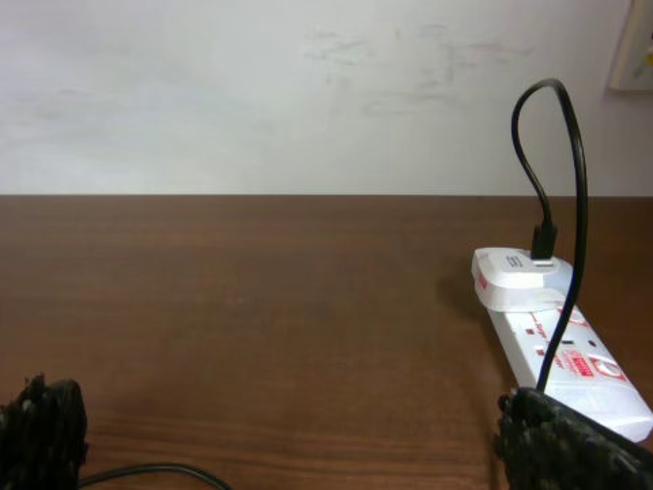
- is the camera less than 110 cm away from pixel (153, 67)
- yes
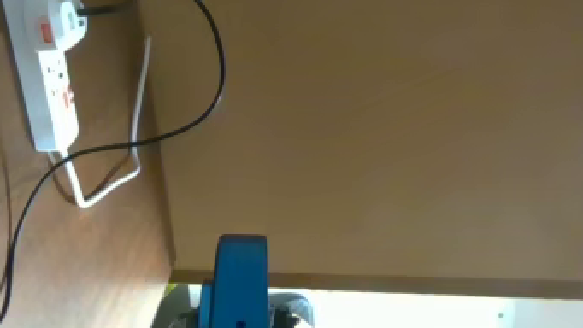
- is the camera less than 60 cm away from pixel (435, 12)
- no
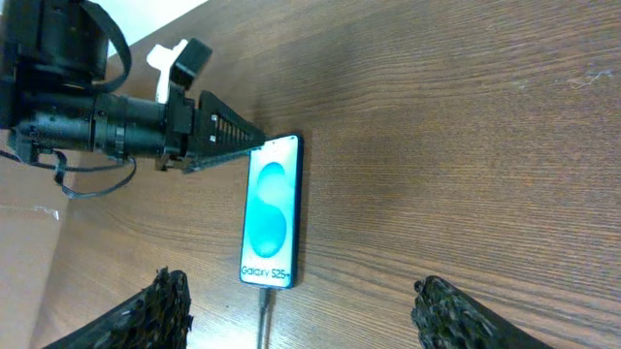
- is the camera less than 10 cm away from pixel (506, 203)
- no
